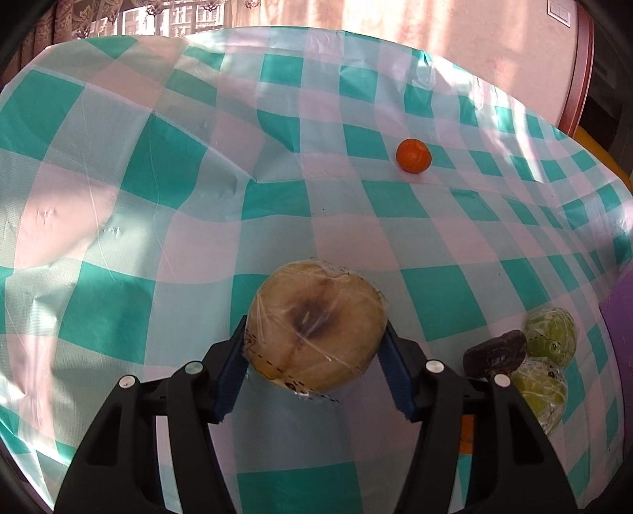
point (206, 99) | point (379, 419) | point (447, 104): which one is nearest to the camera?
point (379, 419)

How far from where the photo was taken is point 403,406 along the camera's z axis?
0.07 m

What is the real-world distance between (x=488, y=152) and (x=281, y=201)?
38.5 cm

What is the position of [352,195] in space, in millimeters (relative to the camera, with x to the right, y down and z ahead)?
(34, -58, 215)

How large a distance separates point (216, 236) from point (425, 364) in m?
0.16

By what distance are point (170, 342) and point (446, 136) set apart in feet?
1.45

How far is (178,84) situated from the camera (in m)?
0.15

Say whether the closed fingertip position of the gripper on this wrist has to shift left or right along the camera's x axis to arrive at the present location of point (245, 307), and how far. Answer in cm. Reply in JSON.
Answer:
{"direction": "left", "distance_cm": 3.9}

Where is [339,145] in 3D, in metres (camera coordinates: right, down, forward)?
(0.029, -0.139, 0.272)

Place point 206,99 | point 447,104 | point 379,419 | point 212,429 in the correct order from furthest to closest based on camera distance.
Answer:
point 447,104, point 206,99, point 379,419, point 212,429

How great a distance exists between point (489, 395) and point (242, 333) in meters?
0.10

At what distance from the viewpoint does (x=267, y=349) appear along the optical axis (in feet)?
0.30

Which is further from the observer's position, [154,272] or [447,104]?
[447,104]

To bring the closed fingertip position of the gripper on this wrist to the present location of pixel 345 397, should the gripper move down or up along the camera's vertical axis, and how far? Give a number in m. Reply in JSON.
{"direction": "down", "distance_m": 0.033}

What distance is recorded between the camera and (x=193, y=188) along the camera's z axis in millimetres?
156

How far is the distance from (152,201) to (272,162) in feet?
0.44

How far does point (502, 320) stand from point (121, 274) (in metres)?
0.27

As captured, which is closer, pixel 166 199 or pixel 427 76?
pixel 166 199

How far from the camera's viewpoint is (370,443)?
91 millimetres

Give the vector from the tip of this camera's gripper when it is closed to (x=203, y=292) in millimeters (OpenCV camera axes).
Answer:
(-68, -15, 6)

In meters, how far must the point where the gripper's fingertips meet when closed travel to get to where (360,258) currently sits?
0.06

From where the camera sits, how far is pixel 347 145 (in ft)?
0.90

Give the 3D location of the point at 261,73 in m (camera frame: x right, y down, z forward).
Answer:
(-0.072, -0.249, 0.249)

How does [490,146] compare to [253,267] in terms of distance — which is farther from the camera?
[490,146]

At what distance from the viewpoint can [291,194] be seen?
20.7cm

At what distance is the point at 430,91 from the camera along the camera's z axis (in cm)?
30.0

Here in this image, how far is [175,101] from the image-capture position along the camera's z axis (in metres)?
0.14
